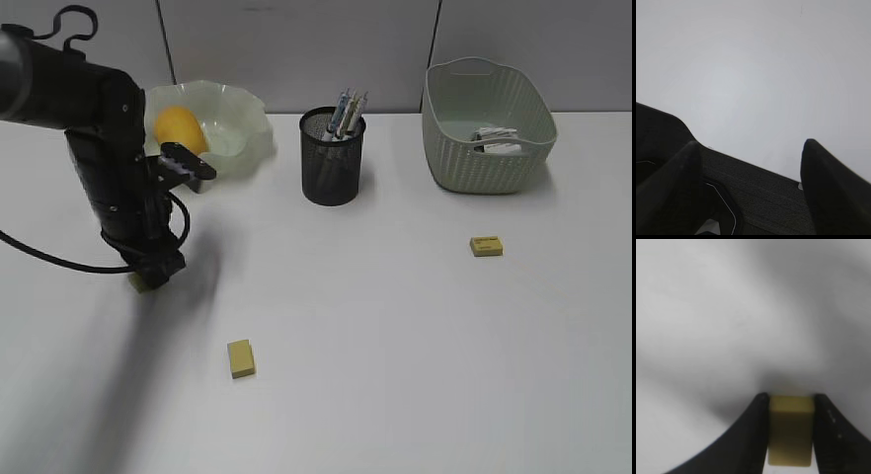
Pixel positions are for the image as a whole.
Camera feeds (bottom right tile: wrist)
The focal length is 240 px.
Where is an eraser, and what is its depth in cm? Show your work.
Pixel: (789, 427)
Endpoints: (769, 430), (812, 432)
Span in pixels = √((812 − 769)² + (432 − 430)²) = 43 px
True span ≈ 1.9 cm
Depth = focal length × true span / span in pixels = 240 × 1.9 / 43 = 10.6 cm
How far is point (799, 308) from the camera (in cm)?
10.1
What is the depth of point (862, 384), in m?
0.113
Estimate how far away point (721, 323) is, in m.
0.104
